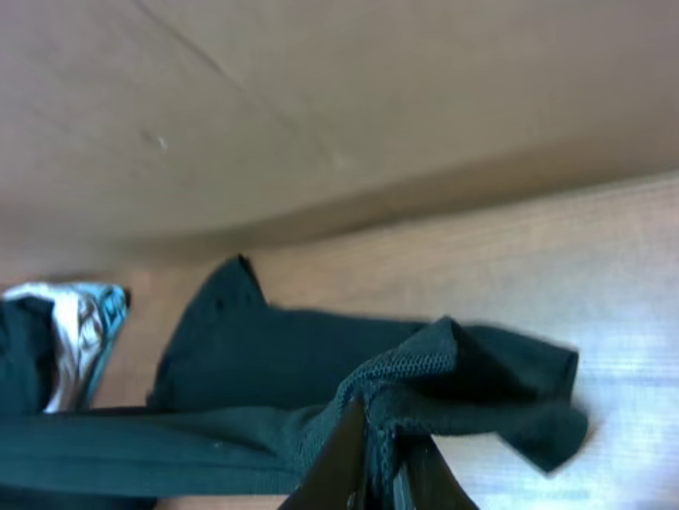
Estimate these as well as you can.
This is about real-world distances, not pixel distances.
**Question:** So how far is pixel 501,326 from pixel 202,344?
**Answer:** 15.3 in

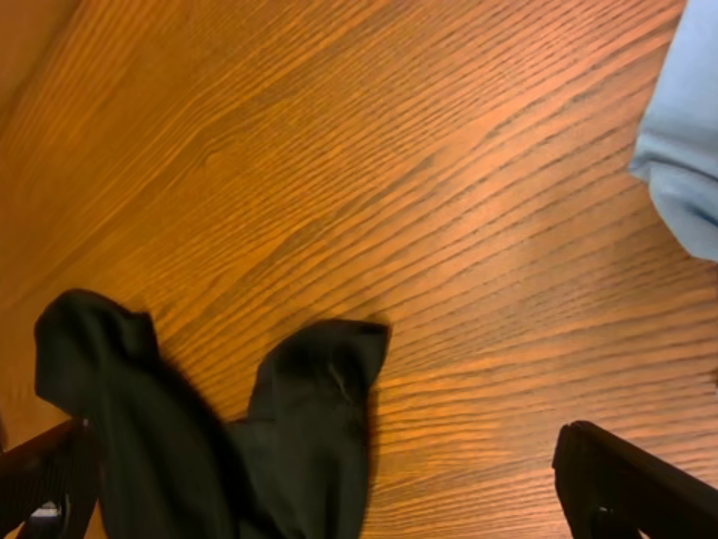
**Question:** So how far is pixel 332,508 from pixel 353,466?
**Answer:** 1.7 in

